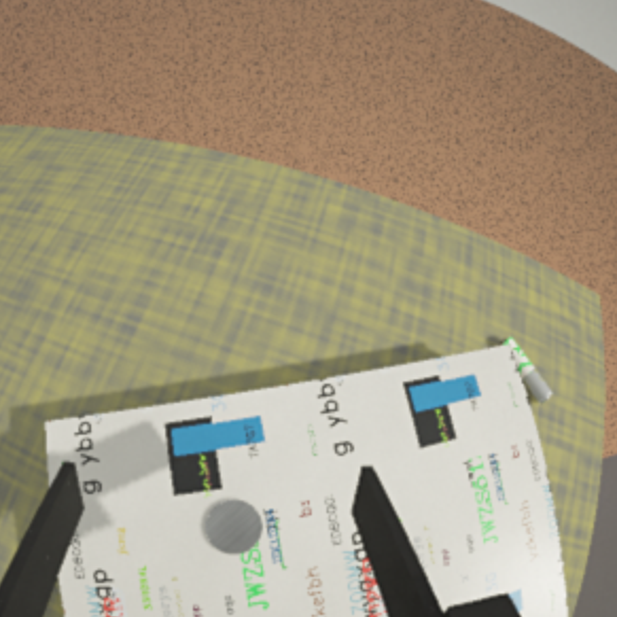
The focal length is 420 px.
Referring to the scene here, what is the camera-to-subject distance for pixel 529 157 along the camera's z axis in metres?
1.749

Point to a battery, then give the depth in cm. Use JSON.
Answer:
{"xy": [529, 372], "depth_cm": 22.7}

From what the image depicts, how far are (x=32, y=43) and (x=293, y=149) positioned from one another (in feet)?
6.423

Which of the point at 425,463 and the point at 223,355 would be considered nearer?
the point at 425,463

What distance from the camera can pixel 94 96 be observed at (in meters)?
1.551

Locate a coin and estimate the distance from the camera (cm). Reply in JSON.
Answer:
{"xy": [234, 526], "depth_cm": 14.0}

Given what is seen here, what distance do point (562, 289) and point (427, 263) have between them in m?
0.117

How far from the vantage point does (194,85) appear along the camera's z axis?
5.350ft

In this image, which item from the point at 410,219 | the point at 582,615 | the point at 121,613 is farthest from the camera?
the point at 582,615

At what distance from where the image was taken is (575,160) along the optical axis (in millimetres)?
1862

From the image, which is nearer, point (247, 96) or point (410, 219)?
point (410, 219)

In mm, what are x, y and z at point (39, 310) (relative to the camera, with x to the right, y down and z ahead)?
(-155, -2, 207)

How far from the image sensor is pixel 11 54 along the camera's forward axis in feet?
5.835

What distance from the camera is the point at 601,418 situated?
0.765 ft

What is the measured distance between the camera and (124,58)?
1733mm

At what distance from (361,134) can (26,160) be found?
1505 mm

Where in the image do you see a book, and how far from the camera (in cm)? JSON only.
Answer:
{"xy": [306, 582], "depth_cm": 13.6}

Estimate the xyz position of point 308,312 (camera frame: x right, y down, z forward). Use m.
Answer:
(0.000, 0.002, 0.231)

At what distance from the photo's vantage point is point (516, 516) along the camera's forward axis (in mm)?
161

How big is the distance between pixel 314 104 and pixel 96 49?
1.272 meters
